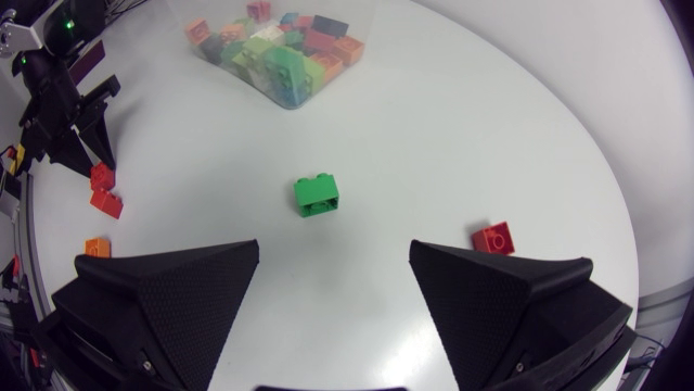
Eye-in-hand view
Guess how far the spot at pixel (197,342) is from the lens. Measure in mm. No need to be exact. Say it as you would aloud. Fifty-eight millimetres
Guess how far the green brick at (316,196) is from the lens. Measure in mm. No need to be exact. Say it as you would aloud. One hundred eighty-four millimetres
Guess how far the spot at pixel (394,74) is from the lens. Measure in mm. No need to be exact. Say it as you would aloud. Two hundred eighty-nine millimetres
